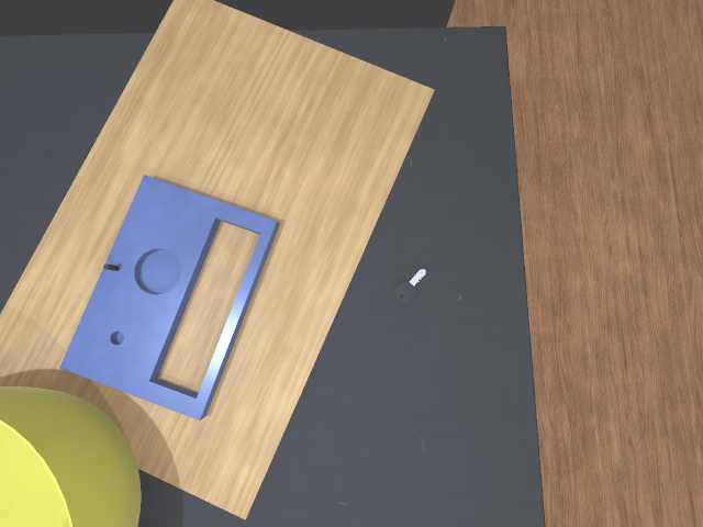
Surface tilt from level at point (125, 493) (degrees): 80
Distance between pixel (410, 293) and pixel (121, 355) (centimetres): 28.8
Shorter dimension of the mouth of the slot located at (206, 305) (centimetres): 4.9
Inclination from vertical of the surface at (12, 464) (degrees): 90
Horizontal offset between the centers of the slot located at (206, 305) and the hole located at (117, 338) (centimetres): 9.0
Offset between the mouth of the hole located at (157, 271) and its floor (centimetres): 1.0
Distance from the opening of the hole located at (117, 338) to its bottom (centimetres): 0.9
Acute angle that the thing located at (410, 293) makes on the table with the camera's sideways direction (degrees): 48
